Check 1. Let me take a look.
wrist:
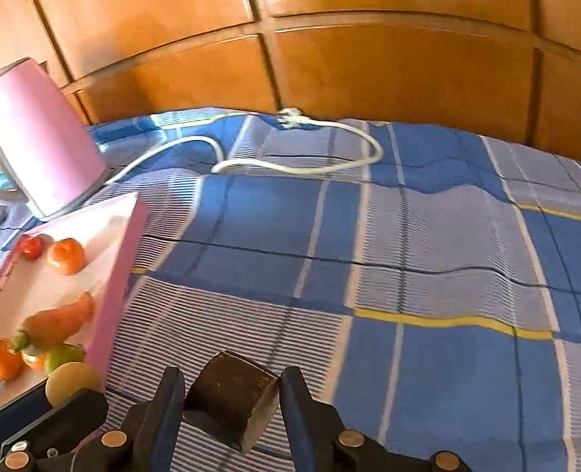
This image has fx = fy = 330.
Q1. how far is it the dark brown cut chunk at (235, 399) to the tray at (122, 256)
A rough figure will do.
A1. Roughly 0.21 metres in a straight line.

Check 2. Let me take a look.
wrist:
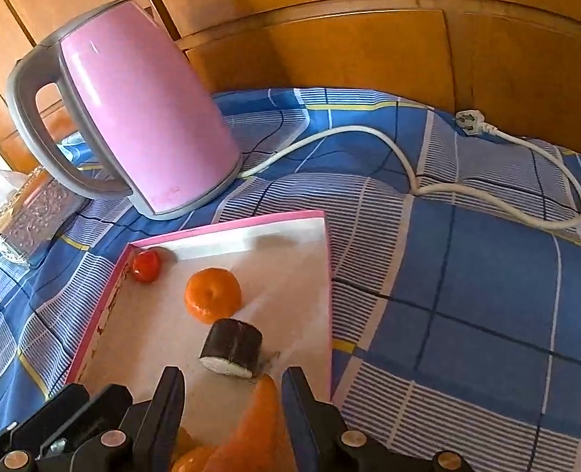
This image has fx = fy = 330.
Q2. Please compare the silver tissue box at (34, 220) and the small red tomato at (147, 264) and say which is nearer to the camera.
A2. I'd say the small red tomato.

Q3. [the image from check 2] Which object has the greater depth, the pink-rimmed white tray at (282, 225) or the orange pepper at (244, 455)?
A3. The pink-rimmed white tray sits farther back.

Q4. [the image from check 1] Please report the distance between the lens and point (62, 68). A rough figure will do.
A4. The camera is 0.46 metres from point (62, 68).

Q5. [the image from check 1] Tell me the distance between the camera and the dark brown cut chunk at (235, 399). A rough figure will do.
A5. Estimated at 0.10 metres.

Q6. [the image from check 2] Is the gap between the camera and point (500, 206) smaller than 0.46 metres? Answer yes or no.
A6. Yes.

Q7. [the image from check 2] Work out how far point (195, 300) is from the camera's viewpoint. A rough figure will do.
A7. Its depth is about 0.21 metres.

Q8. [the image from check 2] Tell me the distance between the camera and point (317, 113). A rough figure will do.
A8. Point (317, 113) sits about 0.41 metres away.

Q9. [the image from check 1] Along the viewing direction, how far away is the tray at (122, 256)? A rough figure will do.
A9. It's 0.26 metres away.

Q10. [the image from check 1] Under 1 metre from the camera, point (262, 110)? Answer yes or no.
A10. Yes.

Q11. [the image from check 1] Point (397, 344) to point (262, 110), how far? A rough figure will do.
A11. roughly 0.40 metres

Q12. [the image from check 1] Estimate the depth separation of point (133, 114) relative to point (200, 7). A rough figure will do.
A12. About 0.14 metres.

